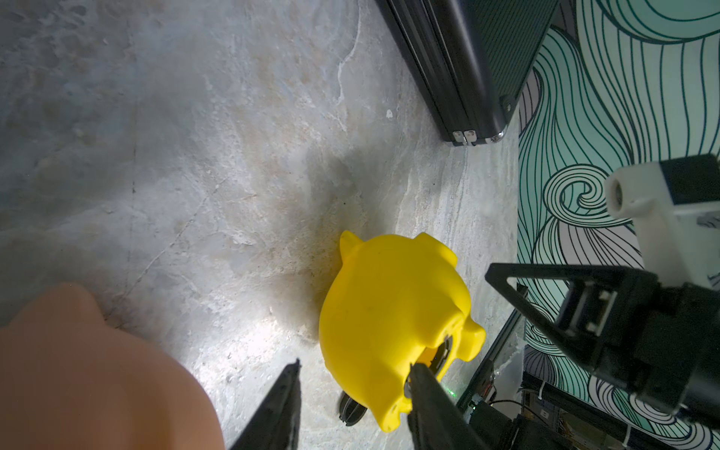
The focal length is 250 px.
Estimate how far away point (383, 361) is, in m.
0.140
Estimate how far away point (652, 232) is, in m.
0.175
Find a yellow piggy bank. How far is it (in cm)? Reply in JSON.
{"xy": [396, 319], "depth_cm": 14.6}
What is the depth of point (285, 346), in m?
0.199
